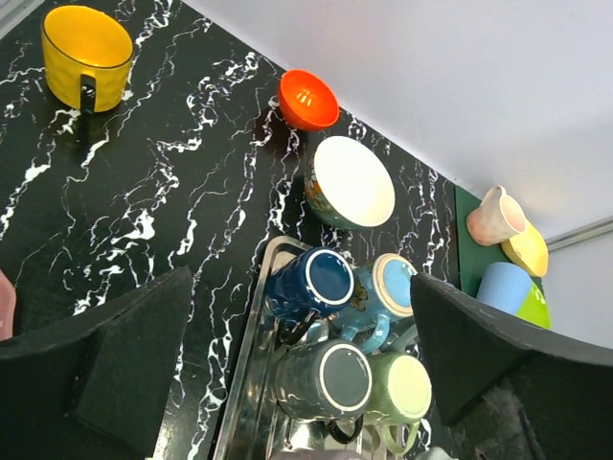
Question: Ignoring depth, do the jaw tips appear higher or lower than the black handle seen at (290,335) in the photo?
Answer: Higher

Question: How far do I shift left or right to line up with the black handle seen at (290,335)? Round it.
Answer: Left by 2 centimeters

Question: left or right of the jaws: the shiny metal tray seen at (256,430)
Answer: Left

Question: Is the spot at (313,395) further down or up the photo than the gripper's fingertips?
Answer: Down

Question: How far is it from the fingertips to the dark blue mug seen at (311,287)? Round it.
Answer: Approx. 29 centimeters

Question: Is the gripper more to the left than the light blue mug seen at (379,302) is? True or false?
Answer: True

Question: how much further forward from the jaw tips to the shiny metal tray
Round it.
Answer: Approx. 2 centimeters

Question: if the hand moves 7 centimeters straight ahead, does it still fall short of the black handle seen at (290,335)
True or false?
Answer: True

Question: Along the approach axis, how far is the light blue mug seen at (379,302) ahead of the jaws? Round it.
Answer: Approx. 15 centimeters

